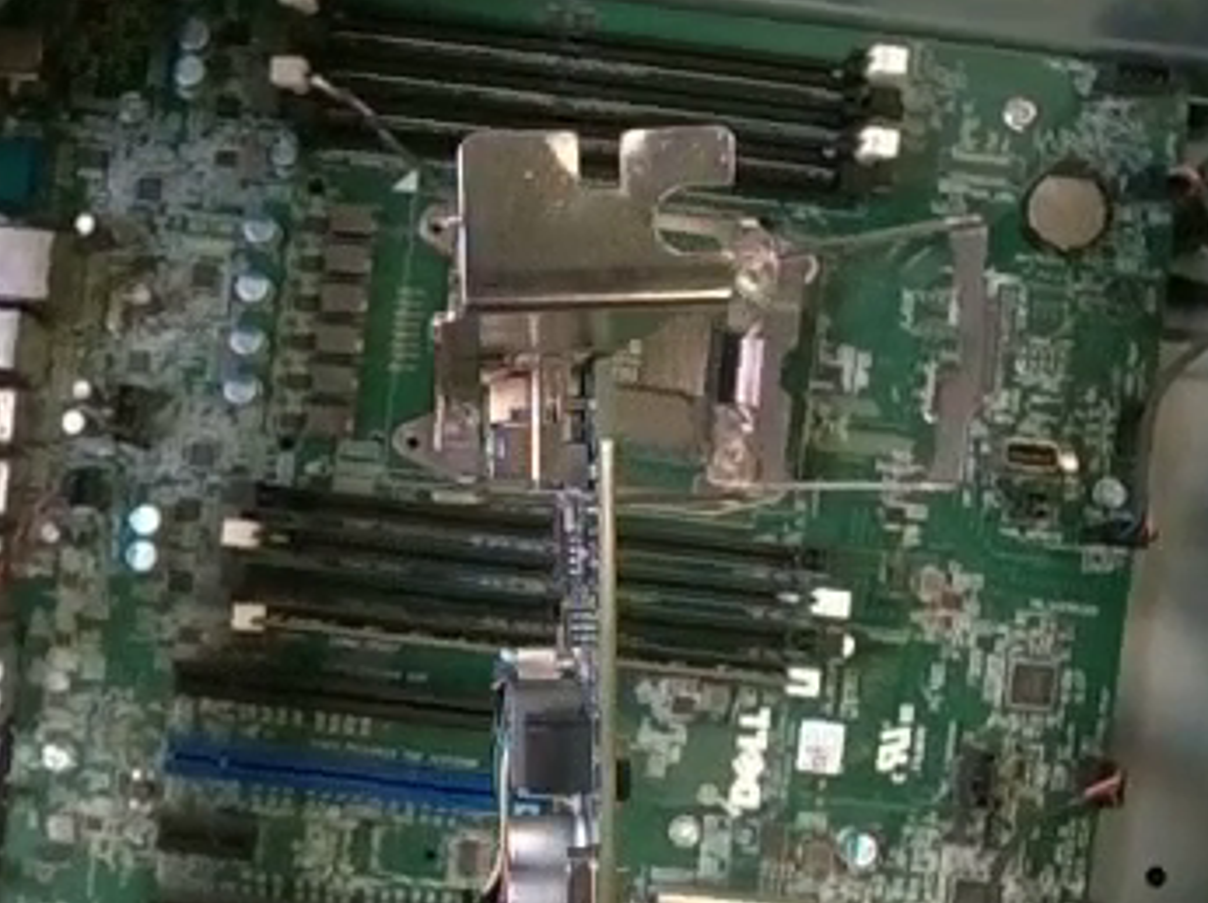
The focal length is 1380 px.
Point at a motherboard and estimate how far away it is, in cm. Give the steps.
Position in the image: (281, 565)
Opposite edges: (18, 566), (1124, 579)
Apparent size = sqrt((1124 - 18)**2 + (579 - 566)**2) = 1106 px
Physical size ~ 28.6 cm
Depth = focal length * physical size / apparent size = 1380 * 28.6 / 1106 = 35.7 cm
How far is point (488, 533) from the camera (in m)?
0.354
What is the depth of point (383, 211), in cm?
35.4
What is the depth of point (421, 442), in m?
0.353
